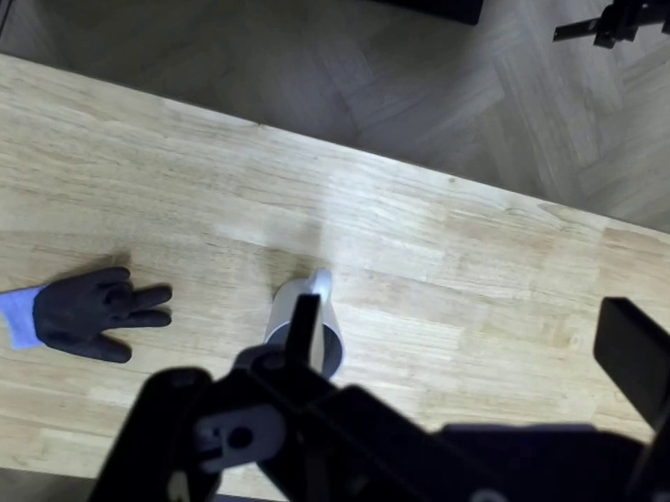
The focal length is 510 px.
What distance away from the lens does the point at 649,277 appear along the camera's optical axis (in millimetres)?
662

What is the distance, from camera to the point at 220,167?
0.582m

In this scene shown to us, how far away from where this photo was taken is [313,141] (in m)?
0.579

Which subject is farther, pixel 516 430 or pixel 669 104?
pixel 669 104

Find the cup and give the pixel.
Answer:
(285, 307)

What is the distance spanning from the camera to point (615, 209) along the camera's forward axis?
1.371 metres

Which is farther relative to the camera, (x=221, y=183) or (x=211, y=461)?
(x=221, y=183)

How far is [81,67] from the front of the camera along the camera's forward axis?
119.1 cm

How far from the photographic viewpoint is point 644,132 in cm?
129.9

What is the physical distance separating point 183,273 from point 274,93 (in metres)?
0.738

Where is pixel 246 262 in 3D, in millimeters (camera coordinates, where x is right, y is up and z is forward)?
(-105, -14, 620)

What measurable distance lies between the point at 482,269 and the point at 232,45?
0.859 meters

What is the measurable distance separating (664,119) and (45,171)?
4.585 feet

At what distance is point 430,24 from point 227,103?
0.515 meters

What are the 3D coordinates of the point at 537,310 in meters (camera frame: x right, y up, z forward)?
(0.271, -0.080, 0.668)

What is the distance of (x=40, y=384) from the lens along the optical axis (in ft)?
2.150

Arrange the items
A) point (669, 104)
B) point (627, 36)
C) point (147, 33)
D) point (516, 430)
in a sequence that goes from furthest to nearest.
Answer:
point (669, 104) → point (147, 33) → point (627, 36) → point (516, 430)

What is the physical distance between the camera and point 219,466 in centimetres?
11.6
